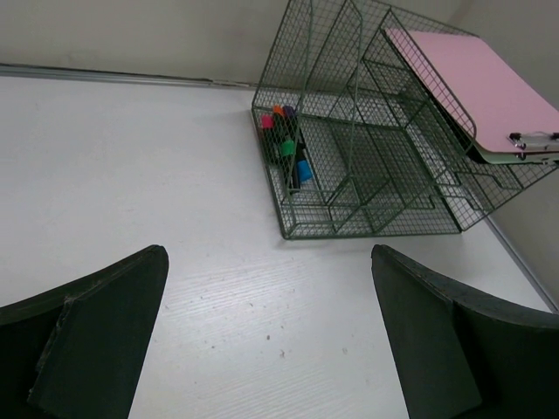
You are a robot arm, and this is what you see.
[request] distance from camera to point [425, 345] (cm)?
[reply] about 9.6 cm
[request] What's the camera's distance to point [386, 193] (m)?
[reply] about 0.669 m
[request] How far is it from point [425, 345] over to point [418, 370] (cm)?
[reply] about 1.1 cm
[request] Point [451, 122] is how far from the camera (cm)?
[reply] about 45.9 cm
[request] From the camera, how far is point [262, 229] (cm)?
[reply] about 52.1 cm
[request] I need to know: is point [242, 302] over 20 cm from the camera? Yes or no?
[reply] yes
